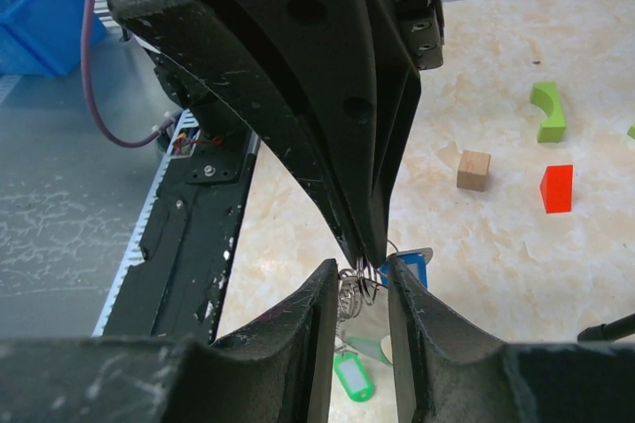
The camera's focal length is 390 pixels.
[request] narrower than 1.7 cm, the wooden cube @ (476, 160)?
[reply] No
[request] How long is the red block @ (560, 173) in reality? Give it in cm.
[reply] Around 4.8 cm
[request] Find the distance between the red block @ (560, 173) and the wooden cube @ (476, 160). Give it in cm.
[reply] Around 8.3 cm
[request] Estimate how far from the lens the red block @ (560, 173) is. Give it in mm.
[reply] Around 383 mm
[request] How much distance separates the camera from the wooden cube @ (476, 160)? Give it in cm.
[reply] Around 40.6 cm
